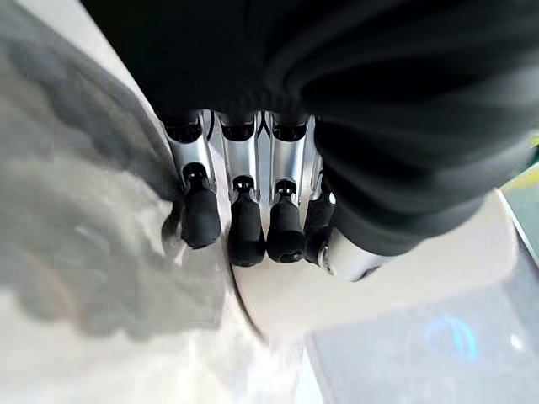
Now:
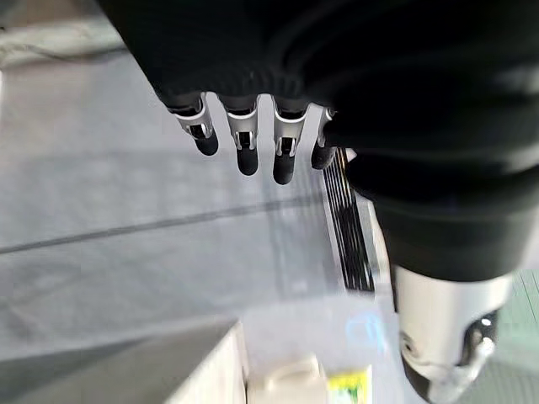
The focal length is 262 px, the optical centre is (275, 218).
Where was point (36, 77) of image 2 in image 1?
out of view
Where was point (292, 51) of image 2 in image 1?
on the gripper
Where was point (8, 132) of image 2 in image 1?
out of view
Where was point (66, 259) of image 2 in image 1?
out of view
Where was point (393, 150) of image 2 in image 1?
on the gripper
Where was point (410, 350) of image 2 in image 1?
moved
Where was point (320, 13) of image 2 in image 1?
on the gripper
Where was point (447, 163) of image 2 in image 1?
on the gripper
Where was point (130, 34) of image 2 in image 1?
on the gripper
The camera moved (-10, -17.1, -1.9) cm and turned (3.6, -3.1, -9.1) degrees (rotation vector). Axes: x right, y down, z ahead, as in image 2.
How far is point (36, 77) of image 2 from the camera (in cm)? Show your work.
Match in image 1: out of view, so can't triangulate
Estimated depth ~ 54.5 cm
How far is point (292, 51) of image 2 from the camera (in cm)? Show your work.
Match in image 1: it moves with the camera, so can't triangulate
Estimated depth ~ 6.0 cm
